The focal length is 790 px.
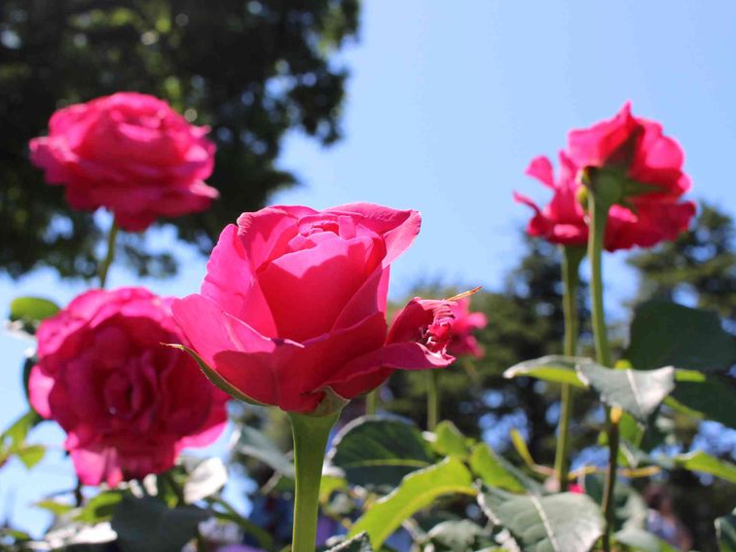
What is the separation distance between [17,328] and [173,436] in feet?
0.62

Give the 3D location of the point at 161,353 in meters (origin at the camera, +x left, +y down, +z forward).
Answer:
(0.12, 0.05, 0.46)

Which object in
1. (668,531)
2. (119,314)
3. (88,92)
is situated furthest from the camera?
(88,92)

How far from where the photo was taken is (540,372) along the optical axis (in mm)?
436

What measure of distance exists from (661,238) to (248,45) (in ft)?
23.7

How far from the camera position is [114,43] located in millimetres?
7513

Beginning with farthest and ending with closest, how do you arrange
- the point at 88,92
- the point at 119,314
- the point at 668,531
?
the point at 88,92 → the point at 668,531 → the point at 119,314

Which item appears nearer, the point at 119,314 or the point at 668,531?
the point at 119,314

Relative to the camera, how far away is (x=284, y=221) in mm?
239

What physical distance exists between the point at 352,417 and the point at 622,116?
159cm

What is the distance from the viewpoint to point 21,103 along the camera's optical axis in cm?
674

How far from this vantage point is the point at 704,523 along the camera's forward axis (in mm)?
11408

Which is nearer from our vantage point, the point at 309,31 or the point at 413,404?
the point at 309,31

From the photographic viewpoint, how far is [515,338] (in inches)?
571

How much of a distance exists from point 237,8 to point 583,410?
6.04 metres

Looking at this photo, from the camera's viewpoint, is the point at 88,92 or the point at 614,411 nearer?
the point at 614,411

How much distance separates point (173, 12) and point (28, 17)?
130 cm

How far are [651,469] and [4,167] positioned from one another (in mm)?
7090

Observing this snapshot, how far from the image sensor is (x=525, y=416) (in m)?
13.5

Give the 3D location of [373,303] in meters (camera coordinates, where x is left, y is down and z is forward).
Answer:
(0.00, 0.01, 0.22)

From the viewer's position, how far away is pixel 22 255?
7288mm

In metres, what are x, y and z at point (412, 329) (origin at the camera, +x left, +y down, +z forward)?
(-0.01, 0.02, 0.23)

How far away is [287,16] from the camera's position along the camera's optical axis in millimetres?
7633
